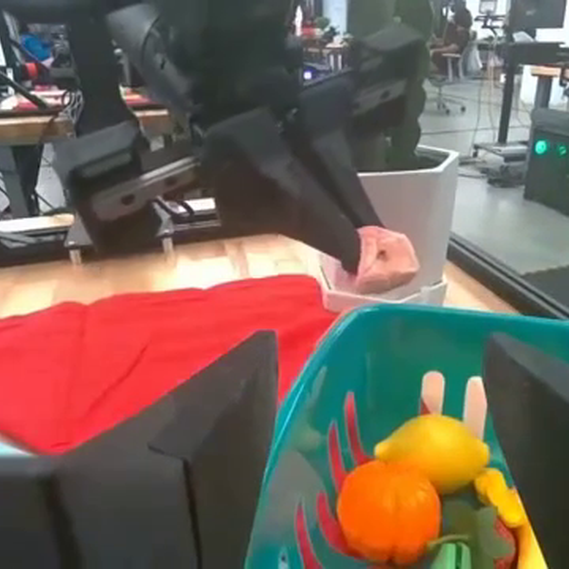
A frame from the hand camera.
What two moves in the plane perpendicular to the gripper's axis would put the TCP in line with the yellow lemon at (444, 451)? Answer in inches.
right 2.1 in, then down 5.0 in

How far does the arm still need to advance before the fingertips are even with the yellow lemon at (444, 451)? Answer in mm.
132 mm

